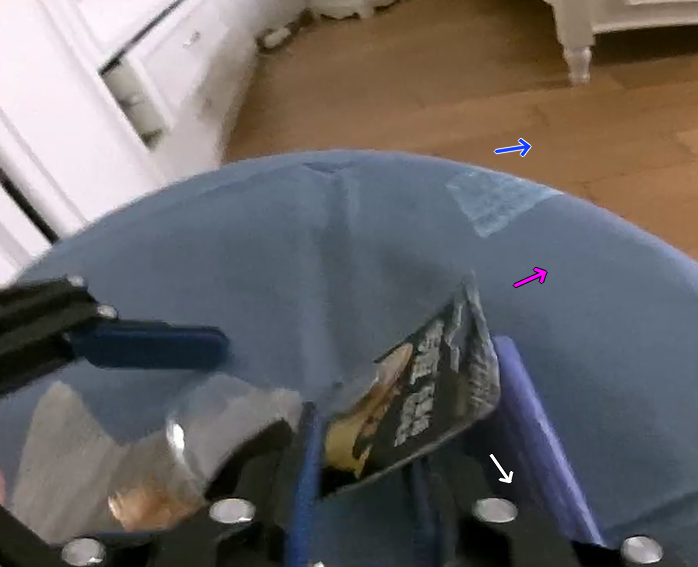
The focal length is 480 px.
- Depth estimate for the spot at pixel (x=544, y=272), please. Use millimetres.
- 155 mm
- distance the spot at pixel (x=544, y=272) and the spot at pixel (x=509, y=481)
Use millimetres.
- 72 mm
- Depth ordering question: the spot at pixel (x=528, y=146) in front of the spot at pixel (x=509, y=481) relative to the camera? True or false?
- false
